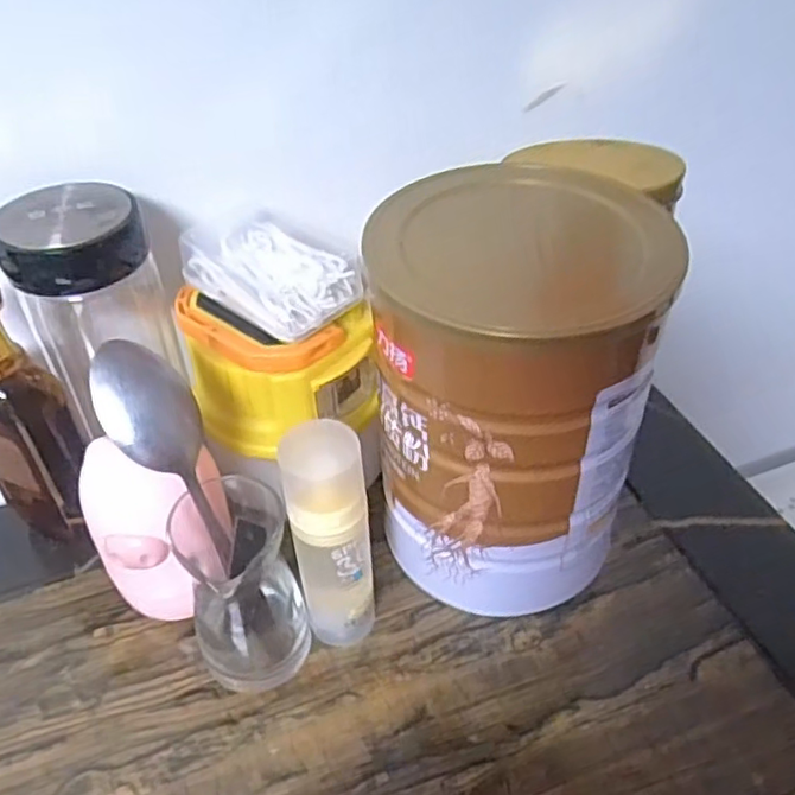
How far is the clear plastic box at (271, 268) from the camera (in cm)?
36.9
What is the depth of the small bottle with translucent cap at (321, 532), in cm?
34.2
